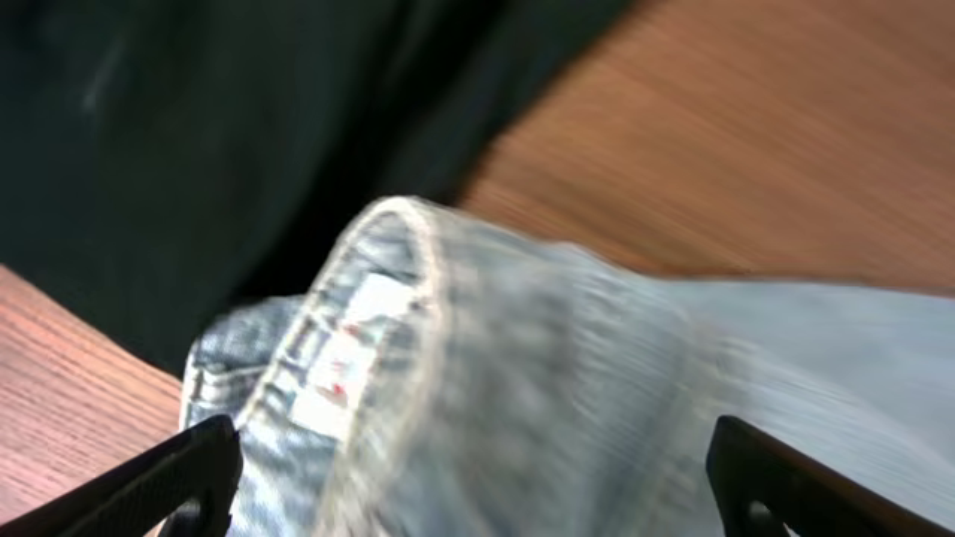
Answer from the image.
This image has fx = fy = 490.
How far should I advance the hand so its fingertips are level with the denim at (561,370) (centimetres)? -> 6.0
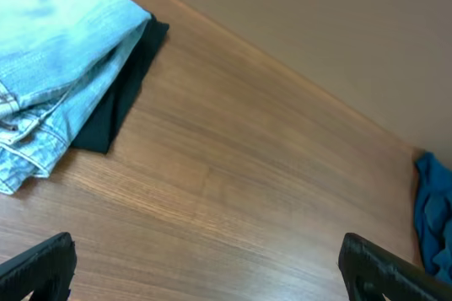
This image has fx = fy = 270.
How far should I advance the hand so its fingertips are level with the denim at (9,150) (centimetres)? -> 18.0
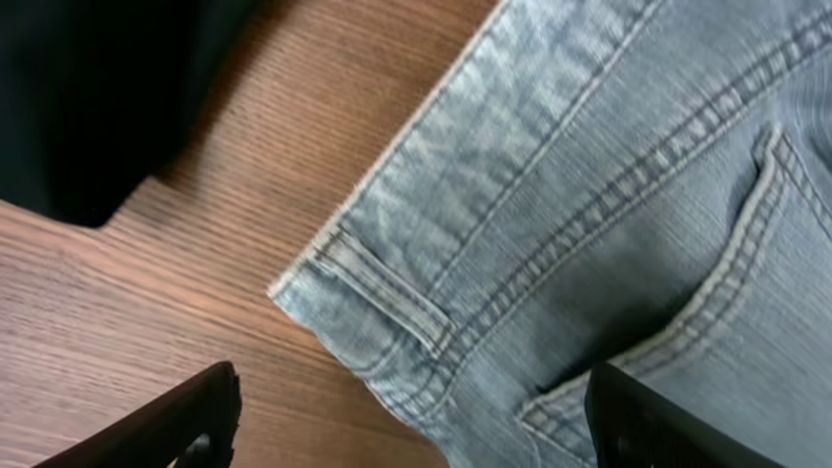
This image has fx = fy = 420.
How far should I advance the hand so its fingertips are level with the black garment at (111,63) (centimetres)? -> 3.6
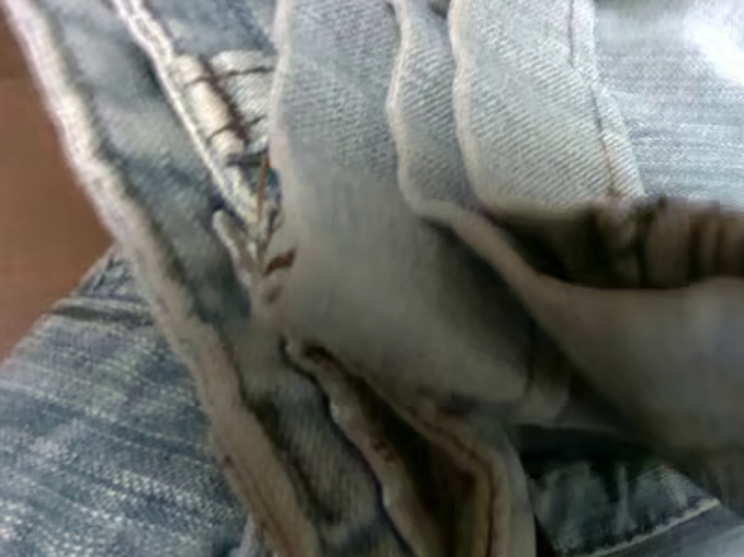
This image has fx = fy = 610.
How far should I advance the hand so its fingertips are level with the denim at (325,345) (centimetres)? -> 1.3
